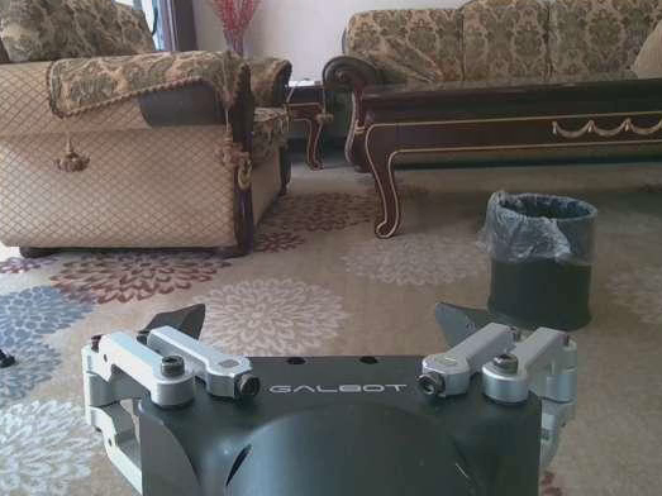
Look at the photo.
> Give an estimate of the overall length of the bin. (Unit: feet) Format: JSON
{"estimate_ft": 1.1}
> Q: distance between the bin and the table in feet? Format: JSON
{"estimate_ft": 2.3}
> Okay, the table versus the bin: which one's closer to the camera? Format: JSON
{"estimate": "bin"}
